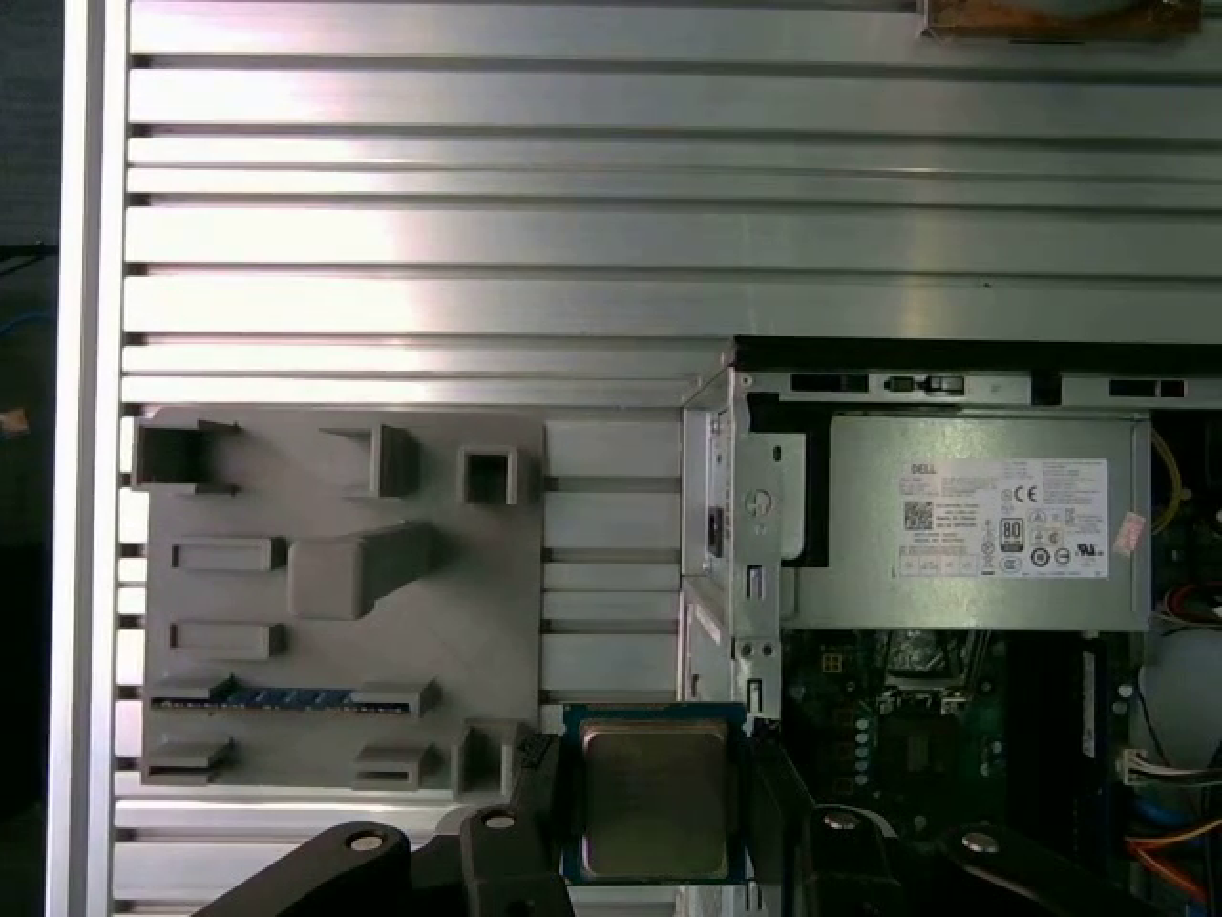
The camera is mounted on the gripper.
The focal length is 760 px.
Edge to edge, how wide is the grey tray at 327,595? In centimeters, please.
roughly 21.6 cm
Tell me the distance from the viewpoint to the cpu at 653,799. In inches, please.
It's 5.9 in away.
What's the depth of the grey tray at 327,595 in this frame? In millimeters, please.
279 mm, roughly.
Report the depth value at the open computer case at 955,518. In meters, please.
I'd say 0.269 m.
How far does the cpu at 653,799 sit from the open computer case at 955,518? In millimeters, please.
approx 172 mm
